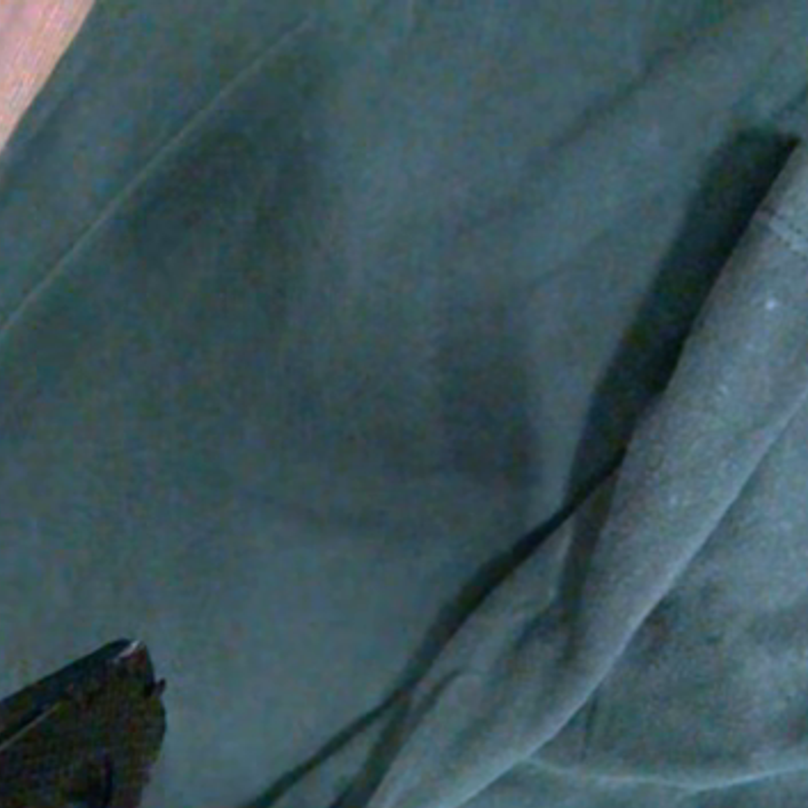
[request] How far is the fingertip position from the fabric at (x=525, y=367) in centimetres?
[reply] About 13.4 centimeters
